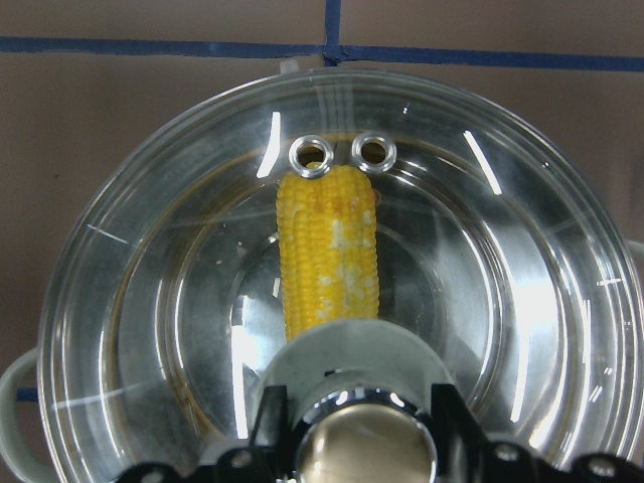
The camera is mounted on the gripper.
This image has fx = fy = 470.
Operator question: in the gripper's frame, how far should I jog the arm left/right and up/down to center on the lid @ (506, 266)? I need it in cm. 7.4 cm to the right and 3.9 cm up
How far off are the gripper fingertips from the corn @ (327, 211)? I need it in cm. 9.7 cm
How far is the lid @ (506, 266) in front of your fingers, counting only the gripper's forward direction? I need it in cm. 6.4 cm
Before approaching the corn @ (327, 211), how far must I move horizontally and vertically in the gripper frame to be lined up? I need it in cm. 1.0 cm to the left and 6.4 cm up
